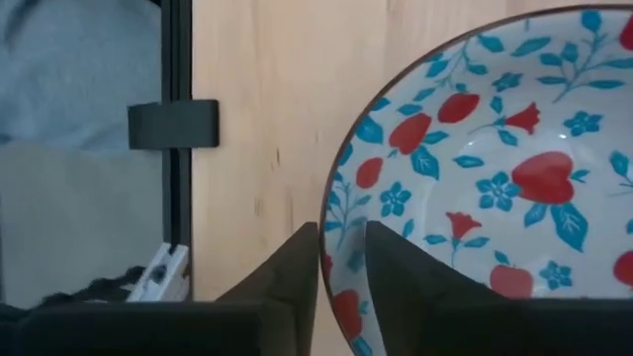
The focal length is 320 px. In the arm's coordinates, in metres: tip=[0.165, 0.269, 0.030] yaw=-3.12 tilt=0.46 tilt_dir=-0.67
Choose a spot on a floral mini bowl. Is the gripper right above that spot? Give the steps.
Floral mini bowl: pixel (485, 157)
Going straight down, the gripper lands at: (344, 235)
Offset right in the picture ≈ 0.045 m
Offset up in the picture ≈ 0.026 m
Picture right, in the arm's axes = (cos(yaw), sin(yaw)) = (cos(-3.12), sin(-3.12)) = (-1.000, -0.022)
Picture up, in the arm's axes = (-sin(yaw), cos(yaw)) = (0.022, -1.000)
Move = offset right × picture right + offset up × picture up = 0.045 × (-1.000, -0.022) + 0.026 × (0.022, -1.000) = (-0.044, -0.027) m
Goal = tip + move = (0.165, 0.269) + (-0.044, -0.027) = (0.121, 0.242) m
Distance to move = √((-0.044)² + (-0.027)²) = 0.052 m
Lined up (within 0.02 m)? 0.052 ≥ 0.02, so no
